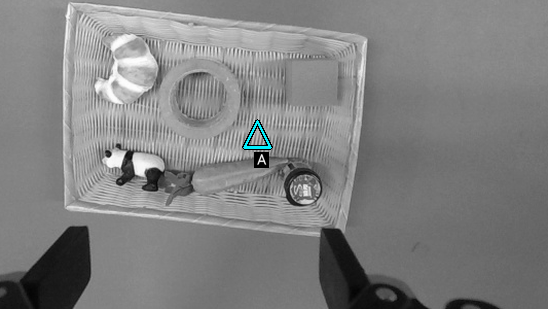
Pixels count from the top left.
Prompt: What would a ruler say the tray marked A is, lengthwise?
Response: Roughly 39.5 cm.

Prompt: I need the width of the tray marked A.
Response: Roughly 27.6 cm.

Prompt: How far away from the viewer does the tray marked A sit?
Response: Roughly 59.6 cm.

